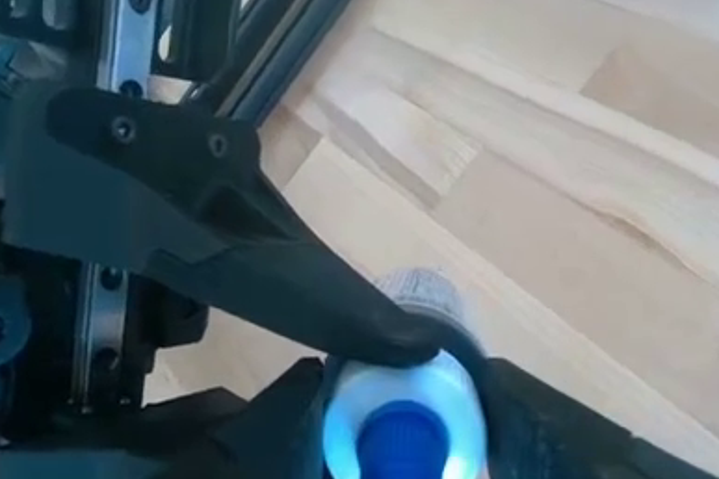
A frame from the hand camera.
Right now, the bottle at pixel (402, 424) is 0.8 inches from the gripper tips.
